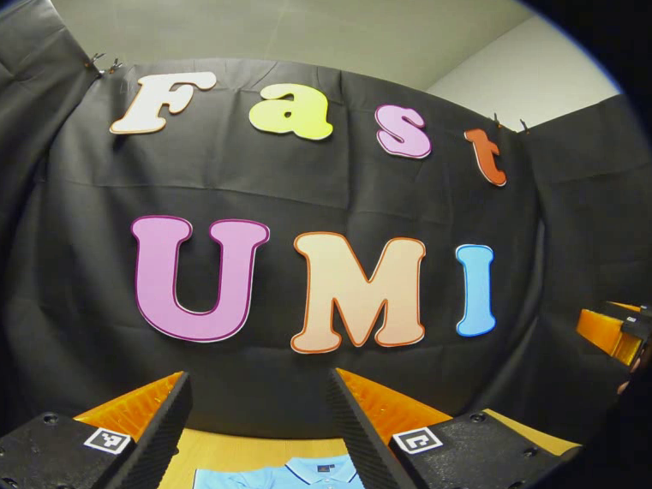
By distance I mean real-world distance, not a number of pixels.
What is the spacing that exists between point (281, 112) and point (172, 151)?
1.064 ft

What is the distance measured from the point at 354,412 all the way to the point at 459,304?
2.123 ft

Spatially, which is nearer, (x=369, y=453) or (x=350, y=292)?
(x=369, y=453)

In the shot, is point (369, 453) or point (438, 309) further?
point (438, 309)

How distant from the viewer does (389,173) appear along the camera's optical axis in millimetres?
688

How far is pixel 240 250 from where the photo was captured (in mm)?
531

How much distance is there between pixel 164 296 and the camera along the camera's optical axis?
18.98 inches

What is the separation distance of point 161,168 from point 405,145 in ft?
2.195

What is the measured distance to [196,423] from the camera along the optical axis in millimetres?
469

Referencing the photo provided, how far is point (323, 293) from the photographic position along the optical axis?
0.560 m

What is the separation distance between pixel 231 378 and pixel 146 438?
52.0 centimetres

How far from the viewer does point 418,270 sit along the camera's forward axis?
0.621m

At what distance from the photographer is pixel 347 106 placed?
28.97 inches

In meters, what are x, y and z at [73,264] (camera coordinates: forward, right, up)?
(0.433, -0.577, -0.047)

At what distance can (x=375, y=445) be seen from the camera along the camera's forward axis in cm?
7.1

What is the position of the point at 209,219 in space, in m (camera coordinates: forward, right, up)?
(0.545, -0.247, 0.063)

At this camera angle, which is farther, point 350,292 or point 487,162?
point 487,162
